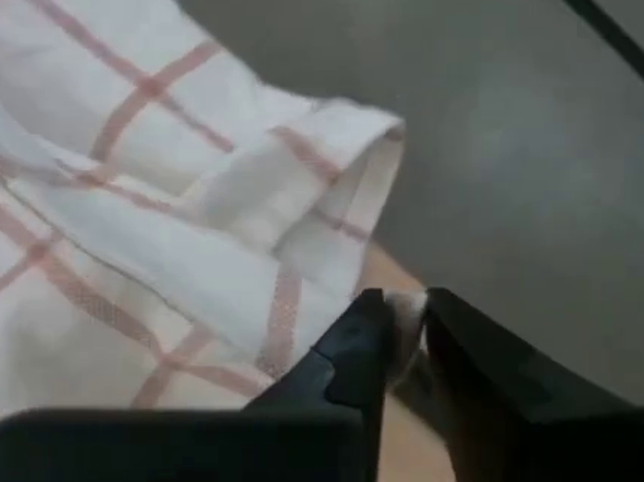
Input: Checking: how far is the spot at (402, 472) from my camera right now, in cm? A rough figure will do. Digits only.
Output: 20
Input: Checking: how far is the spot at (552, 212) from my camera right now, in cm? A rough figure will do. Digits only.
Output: 25
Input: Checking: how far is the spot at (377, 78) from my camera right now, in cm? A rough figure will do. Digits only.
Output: 24
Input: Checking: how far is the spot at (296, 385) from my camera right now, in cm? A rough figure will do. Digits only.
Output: 7
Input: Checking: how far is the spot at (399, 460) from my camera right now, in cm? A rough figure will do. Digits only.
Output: 20
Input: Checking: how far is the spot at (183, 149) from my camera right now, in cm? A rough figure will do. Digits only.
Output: 21
